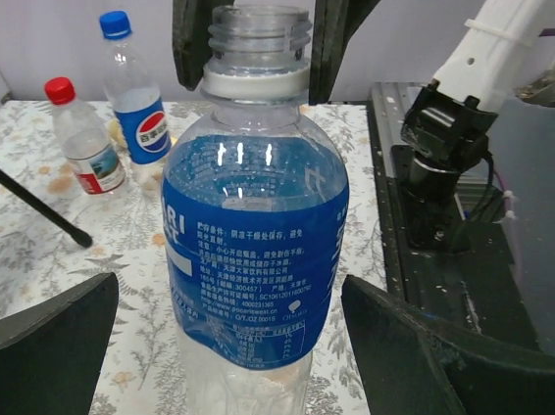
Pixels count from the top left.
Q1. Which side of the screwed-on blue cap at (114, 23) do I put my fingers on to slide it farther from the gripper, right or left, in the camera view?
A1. right

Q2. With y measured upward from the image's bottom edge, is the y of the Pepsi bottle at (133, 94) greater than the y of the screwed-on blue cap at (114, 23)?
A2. no

